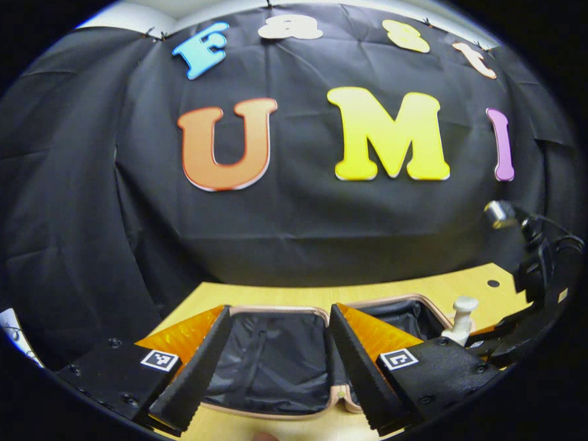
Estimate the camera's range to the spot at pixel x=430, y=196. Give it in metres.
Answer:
0.48 m.
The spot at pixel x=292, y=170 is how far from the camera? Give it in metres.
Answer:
0.50 m.
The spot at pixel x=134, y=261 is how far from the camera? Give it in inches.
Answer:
20 in.
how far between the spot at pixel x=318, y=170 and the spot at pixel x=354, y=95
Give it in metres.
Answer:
0.26 m.
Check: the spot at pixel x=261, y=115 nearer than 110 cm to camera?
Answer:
Yep.
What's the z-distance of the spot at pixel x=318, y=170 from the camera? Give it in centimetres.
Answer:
50 cm.
